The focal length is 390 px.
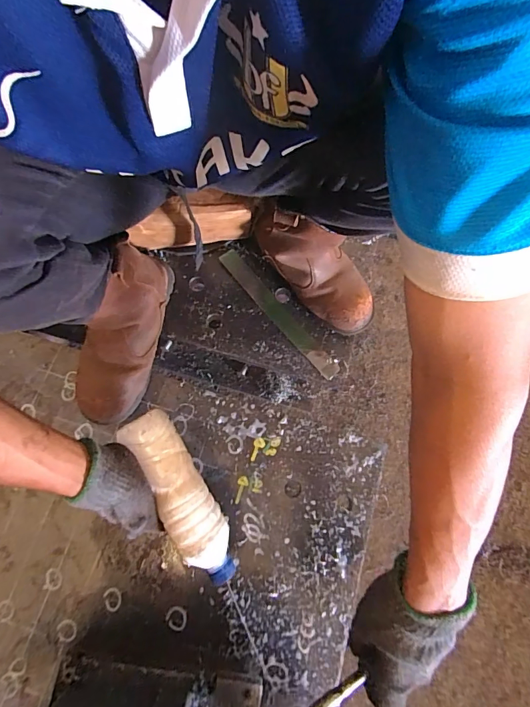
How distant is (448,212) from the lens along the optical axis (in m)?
0.175

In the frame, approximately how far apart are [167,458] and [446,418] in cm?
34.3

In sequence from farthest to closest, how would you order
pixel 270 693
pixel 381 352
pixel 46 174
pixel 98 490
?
pixel 381 352, pixel 270 693, pixel 98 490, pixel 46 174

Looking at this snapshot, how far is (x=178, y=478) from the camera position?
48.3 centimetres

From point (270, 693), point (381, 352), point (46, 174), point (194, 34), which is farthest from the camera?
point (381, 352)

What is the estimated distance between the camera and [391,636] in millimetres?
365

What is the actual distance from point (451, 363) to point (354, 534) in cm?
44.3

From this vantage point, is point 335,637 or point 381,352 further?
point 381,352

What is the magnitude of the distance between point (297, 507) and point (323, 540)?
0.189 ft

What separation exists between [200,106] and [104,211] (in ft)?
0.571

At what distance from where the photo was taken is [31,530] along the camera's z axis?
59.2 centimetres

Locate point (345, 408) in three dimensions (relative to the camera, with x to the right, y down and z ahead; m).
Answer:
(0.293, 0.187, 1.402)

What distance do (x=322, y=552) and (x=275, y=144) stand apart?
534mm

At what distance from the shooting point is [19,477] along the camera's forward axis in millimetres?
357

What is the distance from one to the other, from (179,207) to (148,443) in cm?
33.0

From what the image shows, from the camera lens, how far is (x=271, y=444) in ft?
2.030

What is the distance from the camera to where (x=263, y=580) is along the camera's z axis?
0.576 metres

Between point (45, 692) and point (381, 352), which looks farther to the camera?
point (381, 352)

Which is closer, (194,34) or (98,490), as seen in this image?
(194,34)

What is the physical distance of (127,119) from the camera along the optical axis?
0.237 meters

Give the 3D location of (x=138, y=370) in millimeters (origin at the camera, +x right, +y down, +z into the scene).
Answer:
(-184, 20, 590)

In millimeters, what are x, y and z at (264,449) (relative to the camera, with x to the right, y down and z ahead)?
(3, 143, 616)

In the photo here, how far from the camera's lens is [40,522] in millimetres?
594
